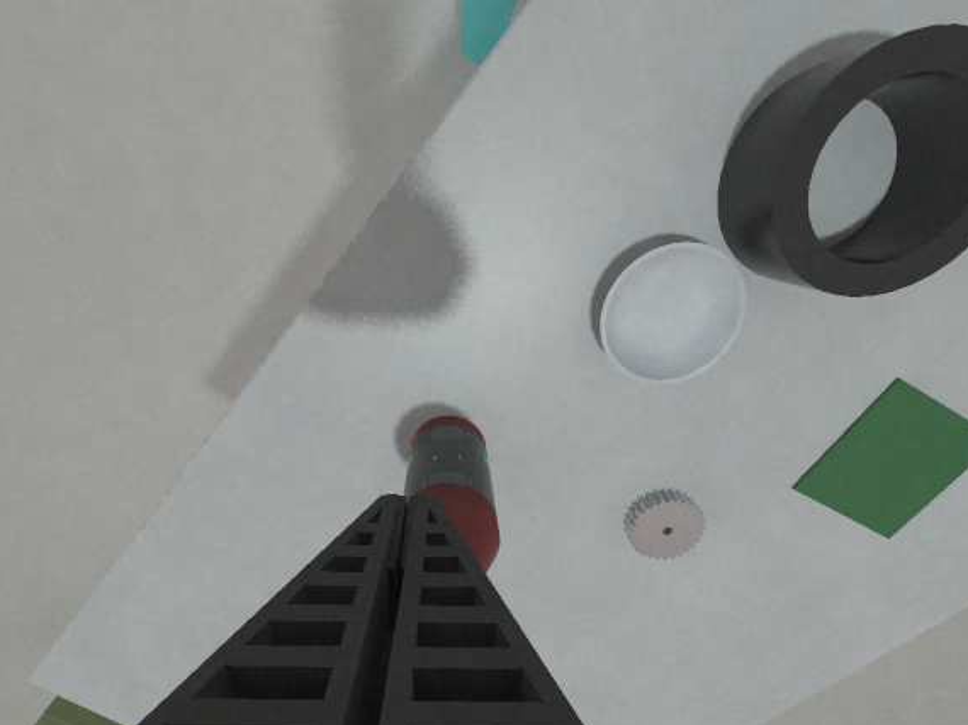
Q1. In this picture, the tile is left of the gripper or right?
A: right B: left
A1. A

Q2. In this picture, the roll of tape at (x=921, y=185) is left of the gripper or right?
A: right B: left
A2. A

Q3. In this picture, the gear is left of the gripper or right?
A: right B: left
A3. A

